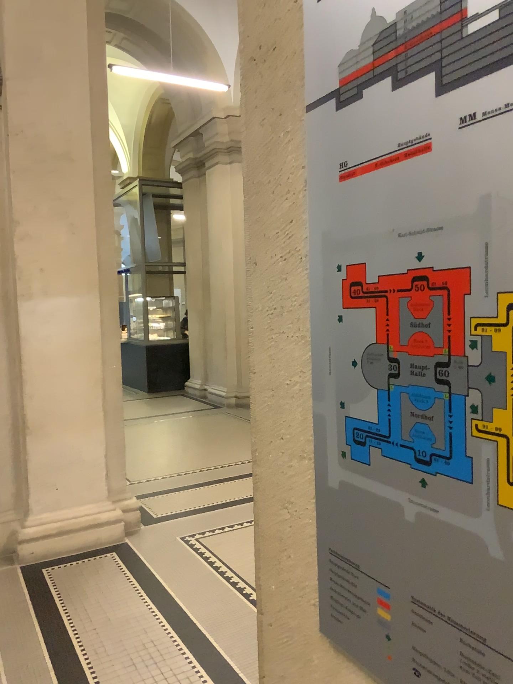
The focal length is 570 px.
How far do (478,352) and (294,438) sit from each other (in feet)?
1.24

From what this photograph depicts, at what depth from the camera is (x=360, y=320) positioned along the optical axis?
0.69 m

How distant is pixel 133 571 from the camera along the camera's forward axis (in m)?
3.51

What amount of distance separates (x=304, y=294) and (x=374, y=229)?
170 millimetres

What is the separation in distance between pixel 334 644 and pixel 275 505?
216 millimetres

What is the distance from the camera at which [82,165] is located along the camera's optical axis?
3918mm

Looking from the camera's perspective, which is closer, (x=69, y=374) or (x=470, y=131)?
(x=470, y=131)

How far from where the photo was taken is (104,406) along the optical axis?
4176 millimetres

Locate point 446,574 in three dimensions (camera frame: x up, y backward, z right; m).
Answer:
(-0.25, -0.59, 0.20)

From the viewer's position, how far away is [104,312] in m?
4.19

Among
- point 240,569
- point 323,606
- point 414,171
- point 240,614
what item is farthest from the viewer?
point 240,569

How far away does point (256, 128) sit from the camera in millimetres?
890

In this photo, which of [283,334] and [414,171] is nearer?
[414,171]

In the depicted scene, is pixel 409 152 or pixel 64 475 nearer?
pixel 409 152

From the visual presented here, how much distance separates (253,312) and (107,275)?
11.4 ft

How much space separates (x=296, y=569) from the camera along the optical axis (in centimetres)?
87

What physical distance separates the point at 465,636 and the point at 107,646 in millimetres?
2667

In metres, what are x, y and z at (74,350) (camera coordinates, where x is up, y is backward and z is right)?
(-0.11, -3.97, -1.26)

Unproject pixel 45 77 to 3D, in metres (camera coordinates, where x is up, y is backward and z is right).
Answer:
(1.71, -3.79, -1.40)

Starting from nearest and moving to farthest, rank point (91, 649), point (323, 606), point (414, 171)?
point (414, 171) → point (323, 606) → point (91, 649)

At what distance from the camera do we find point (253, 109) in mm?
897

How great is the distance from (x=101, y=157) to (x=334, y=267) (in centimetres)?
373

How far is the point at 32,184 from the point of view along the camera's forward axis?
3.76 meters
